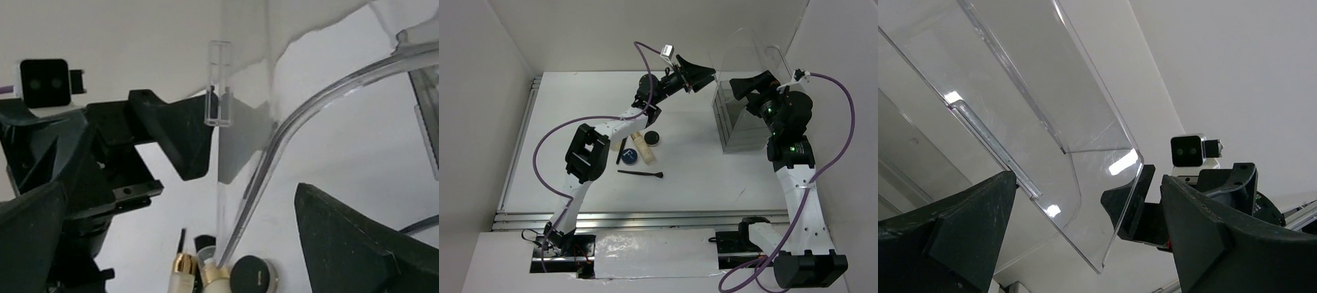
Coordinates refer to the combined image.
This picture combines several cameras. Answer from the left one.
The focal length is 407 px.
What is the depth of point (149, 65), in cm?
80.9
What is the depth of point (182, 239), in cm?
70.5
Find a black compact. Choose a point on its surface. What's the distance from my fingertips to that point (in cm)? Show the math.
Where the fingertips would meet: pixel (178, 192), depth ~ 14.9 cm
Black compact: pixel (252, 280), depth ~ 53.5 cm
Ahead = object depth - fingertip depth = 53.5 - 14.9 = 38.6 cm
Right of the fingertips ~ 8.3 cm
Down from the fingertips ~ 16.6 cm
Total distance = sqrt(ahead**2 + right**2 + down**2) = sqrt(38.6**2 + 8.3**2 + 16.6**2) = 42.8 cm
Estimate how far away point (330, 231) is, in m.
0.110
